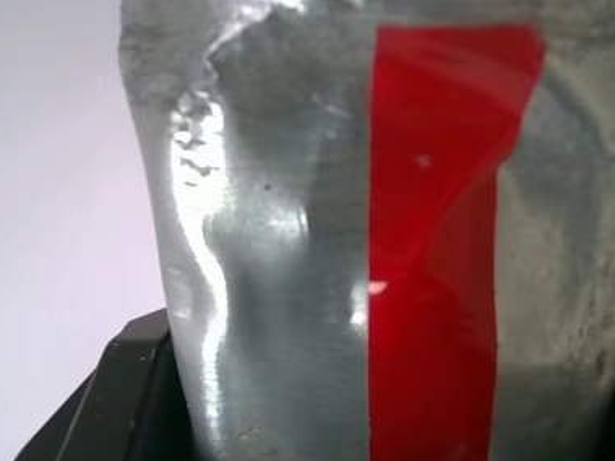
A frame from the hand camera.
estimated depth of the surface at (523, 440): 6.4 centimeters
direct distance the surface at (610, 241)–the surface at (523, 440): 2.2 centimeters
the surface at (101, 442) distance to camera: 6.3 centimeters
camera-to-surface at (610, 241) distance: 6.0 centimeters
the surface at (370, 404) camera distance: 6.1 centimeters
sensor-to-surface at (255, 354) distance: 6.2 centimeters
